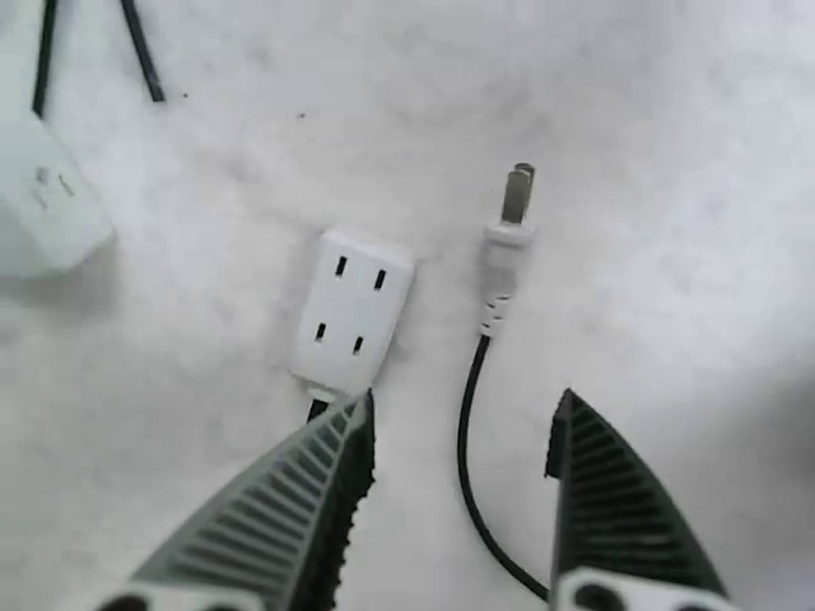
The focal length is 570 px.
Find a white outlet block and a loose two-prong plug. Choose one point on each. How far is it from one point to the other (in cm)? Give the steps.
White outlet block: at (354, 309), depth ≈ 17.6 cm
Loose two-prong plug: at (510, 234), depth ≈ 18.4 cm
Offset across the image ≈ 5.5 cm
Depth offset = 18.4 - 17.6 = 0.8 cm
Straight-line distance = √(offset across the image² + depth offset²) = √(5.5² + 0.8²) = 5.6 cm
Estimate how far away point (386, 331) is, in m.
0.179
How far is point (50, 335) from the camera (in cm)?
20.3
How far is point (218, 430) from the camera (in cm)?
20.8
